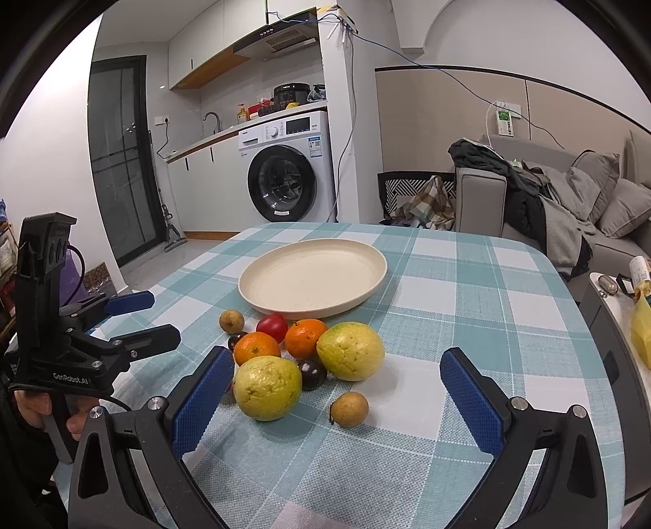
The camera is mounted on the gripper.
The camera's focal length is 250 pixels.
Question: Where along the depth axis is the yellow-green guava at (x=267, y=393), counting from the camera, in cm? Number only.
Answer: 14.7

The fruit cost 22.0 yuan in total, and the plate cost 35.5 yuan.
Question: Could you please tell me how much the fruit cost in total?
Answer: The fruit cost 22.0 yuan in total.

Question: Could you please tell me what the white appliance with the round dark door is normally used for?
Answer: Washing clothes

Question: Would you say the point at (x=391, y=226) is behind the longan at (x=349, y=409), depth-wise, from the camera's view? Answer yes or no.
Answer: Yes

Question: Taking 300 cm as the threshold, is the point at (x=384, y=189) beyond it from the camera? Answer yes or no.
Answer: No

Question: ok so the point at (x=376, y=300) and the point at (x=402, y=466), which one is further away from the camera in this shot
Answer: point at (x=376, y=300)

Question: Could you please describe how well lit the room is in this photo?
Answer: The room is brightly and fairly evenly lit.

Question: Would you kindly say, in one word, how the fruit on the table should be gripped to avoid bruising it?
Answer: Gently

